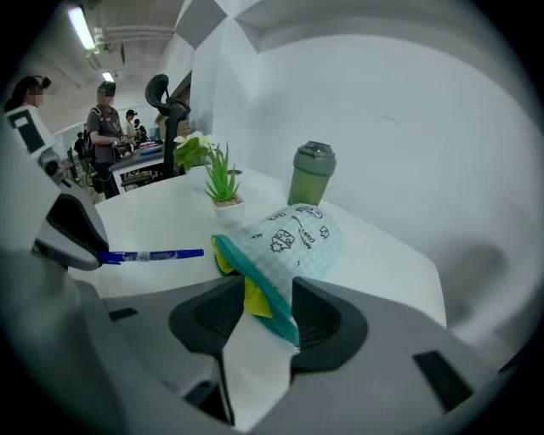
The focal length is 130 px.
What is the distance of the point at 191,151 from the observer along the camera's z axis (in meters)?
0.25

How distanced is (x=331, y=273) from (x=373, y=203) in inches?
12.49

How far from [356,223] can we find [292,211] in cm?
22.1

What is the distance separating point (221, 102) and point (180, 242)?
581 mm

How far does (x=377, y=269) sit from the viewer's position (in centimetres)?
18.1

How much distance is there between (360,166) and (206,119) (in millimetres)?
658

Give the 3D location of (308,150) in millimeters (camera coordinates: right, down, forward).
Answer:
(68, -118, 217)

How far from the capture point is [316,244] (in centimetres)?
15.3

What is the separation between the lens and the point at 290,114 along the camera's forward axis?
0.42 meters

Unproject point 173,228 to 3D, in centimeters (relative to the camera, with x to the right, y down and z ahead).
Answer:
(-17.8, 2.4, 20.1)

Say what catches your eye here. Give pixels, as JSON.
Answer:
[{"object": "black chair", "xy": [160, 91]}, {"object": "lit ceiling strip light", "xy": [82, 28]}]

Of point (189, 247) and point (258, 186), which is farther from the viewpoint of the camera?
point (258, 186)

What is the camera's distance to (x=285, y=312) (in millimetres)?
97

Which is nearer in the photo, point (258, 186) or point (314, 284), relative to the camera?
point (314, 284)

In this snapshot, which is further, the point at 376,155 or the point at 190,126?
the point at 190,126

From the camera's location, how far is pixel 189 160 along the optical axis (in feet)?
0.82

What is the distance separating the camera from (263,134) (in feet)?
1.77

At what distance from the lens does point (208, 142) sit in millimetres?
271
